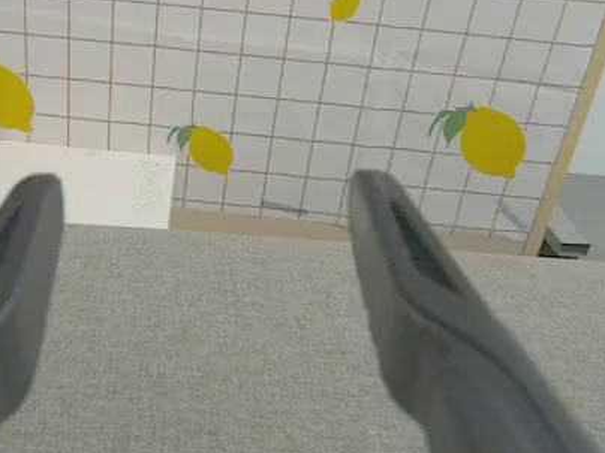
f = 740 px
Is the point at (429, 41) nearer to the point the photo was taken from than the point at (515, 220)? Yes
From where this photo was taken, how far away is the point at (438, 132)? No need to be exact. 885 mm
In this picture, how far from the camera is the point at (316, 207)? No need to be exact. 927 mm
